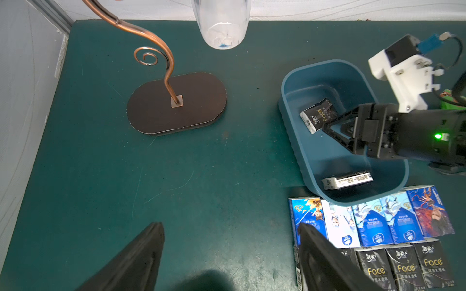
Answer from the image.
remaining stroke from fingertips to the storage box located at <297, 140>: 18.6 cm
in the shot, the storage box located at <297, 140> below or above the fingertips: above
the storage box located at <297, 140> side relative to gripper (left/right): right
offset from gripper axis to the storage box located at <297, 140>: right: 11.5 cm and down: 3.6 cm
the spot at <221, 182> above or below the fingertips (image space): above
